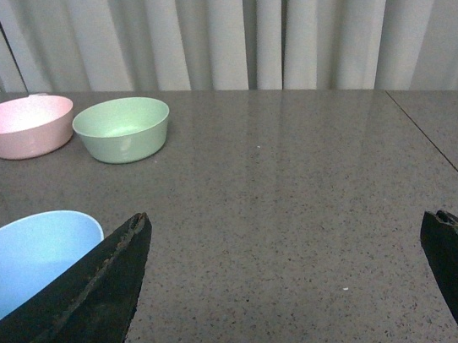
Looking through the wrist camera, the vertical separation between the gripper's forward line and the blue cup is 10.4 centimeters down.
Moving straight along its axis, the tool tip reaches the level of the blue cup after 7.7 centimeters.
